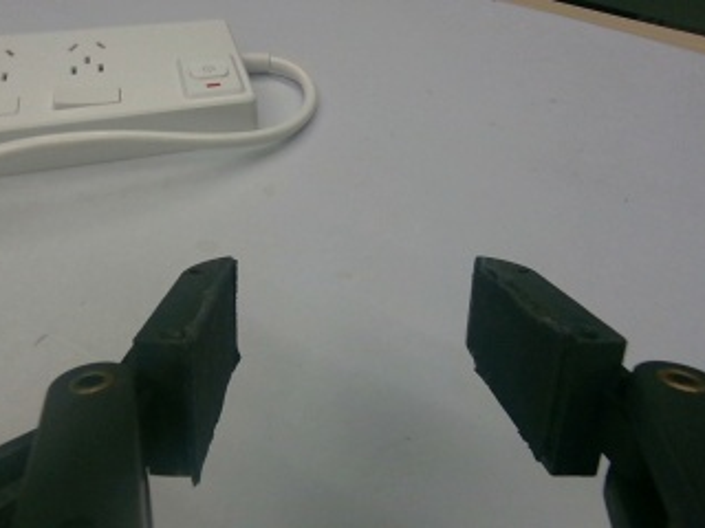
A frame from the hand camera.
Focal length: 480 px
Input: Say which is nearer to the lens: pixel x=600, y=366 or the strip located at x=42, y=84.
Output: pixel x=600, y=366
Input: Say which is nearer to the lens: pixel x=287, y=287 or pixel x=532, y=302.
Output: pixel x=532, y=302
Input: Say which is nearer to the lens: pixel x=536, y=379 or pixel x=659, y=124.
Output: pixel x=536, y=379
Input: Say which is nearer to the lens: pixel x=84, y=124 or pixel x=153, y=34.
Output: pixel x=84, y=124
